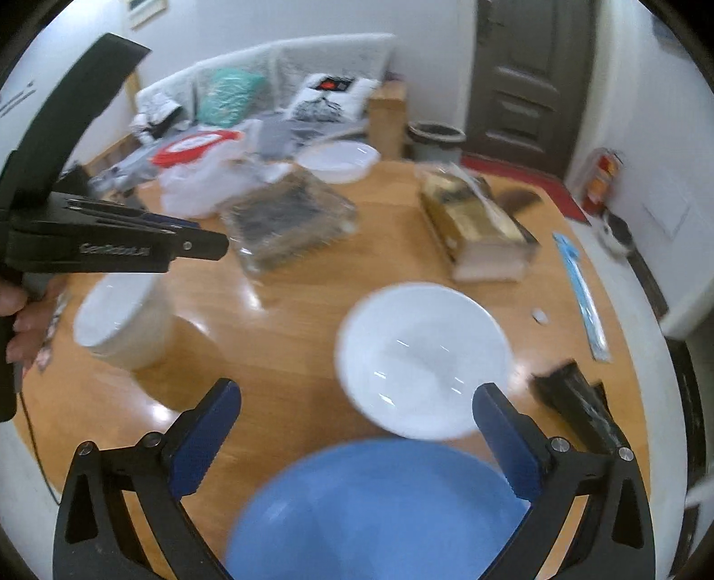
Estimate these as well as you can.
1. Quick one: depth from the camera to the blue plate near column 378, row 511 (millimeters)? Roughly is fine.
147
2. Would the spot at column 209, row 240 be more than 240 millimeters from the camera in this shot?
No.
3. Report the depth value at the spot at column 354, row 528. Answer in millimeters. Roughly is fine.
139
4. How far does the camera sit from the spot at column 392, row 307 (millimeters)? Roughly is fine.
214
